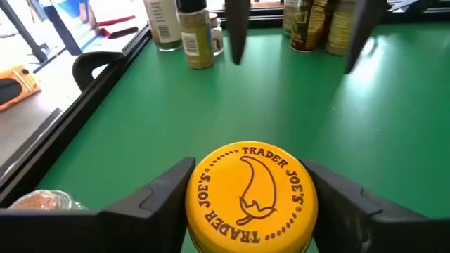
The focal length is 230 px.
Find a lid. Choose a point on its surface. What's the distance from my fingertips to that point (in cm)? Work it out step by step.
Where the fingertips would meet: pixel (248, 168), depth ≈ 11.0 cm
Lid: pixel (251, 193), depth ≈ 7.7 cm
Forward = object depth - fingertip depth = 7.7 - 11.0 = -3.3 cm
Right of the fingertips ≈ -0.2 cm
Down from the fingertips ≈ 0.3 cm
Total distance = √(forward² + right² + down²) = √((-3.3)² + (-0.2)² + 0.3²) = 3.3 cm
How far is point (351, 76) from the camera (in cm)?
31.4
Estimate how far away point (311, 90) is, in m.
0.299
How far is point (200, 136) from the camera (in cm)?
25.5
